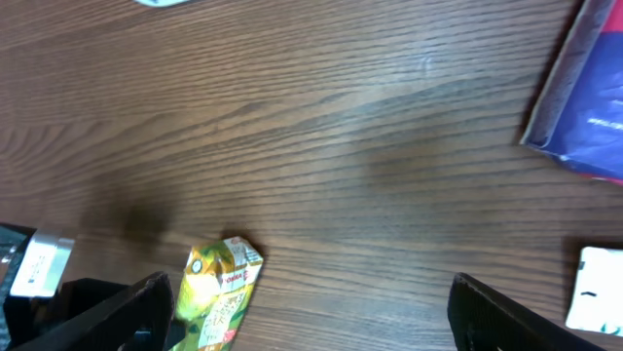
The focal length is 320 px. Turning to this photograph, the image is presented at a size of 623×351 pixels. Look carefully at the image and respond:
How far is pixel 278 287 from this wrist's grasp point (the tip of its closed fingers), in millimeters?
215

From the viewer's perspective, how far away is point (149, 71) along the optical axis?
0.30 meters

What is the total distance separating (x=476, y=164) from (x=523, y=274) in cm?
8.8

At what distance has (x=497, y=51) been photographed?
206mm

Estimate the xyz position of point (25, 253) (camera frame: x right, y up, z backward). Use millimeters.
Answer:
(-189, -53, -209)

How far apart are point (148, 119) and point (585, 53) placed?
332 millimetres

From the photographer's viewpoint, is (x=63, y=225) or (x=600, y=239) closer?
(x=600, y=239)

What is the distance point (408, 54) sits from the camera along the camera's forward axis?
0.22 m

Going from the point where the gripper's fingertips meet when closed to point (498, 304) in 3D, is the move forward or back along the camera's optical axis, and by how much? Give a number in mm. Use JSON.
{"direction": "back", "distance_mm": 23}

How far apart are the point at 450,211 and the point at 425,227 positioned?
22 millimetres

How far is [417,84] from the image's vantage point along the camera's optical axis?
22.6 centimetres

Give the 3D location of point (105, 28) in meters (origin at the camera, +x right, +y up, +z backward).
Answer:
(-0.198, 0.141, -0.304)

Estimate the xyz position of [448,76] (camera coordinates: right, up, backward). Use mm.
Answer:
(97, 68, -218)

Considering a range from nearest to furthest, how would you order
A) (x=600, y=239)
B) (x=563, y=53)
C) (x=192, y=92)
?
1. (x=563, y=53)
2. (x=600, y=239)
3. (x=192, y=92)

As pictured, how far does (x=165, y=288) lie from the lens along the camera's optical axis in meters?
0.09

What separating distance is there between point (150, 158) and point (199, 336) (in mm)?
174

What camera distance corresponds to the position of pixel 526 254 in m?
0.22

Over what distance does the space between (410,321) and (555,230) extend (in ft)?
0.42

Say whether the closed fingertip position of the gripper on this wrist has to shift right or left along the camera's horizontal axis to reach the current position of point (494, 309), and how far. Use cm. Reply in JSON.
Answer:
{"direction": "right", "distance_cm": 4.3}

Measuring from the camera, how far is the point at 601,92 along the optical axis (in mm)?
150

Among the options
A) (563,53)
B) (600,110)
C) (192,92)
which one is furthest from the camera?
(192,92)

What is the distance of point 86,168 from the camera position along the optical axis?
1.140ft

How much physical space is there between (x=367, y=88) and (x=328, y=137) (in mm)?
48

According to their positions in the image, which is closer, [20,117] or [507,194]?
[507,194]

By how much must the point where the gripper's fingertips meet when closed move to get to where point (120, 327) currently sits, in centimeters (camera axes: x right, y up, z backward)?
(-4.2, 0.0, 2.4)

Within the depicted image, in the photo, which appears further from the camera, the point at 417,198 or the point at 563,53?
the point at 417,198

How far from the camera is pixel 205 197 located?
0.30 m
